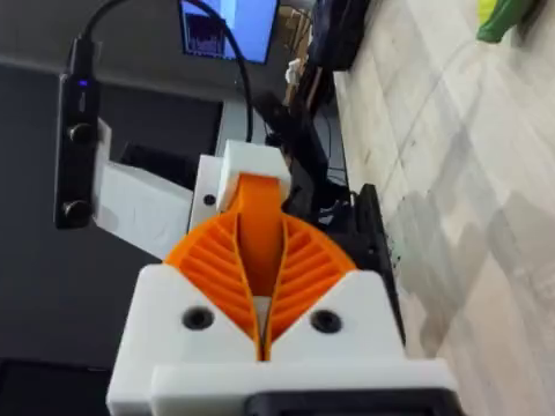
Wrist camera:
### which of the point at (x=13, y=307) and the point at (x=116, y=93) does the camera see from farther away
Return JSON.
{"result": "point at (x=116, y=93)"}

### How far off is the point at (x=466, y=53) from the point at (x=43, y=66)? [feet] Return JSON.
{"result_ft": 12.2}

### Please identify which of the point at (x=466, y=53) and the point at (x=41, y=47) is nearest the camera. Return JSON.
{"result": "point at (x=466, y=53)"}

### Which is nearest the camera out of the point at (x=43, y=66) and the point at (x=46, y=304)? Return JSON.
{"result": "point at (x=46, y=304)"}

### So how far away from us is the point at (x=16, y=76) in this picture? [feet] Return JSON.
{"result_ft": 10.5}

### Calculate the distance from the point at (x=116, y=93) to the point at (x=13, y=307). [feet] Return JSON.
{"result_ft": 6.5}

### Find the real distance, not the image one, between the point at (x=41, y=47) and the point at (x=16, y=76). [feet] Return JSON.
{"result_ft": 1.0}

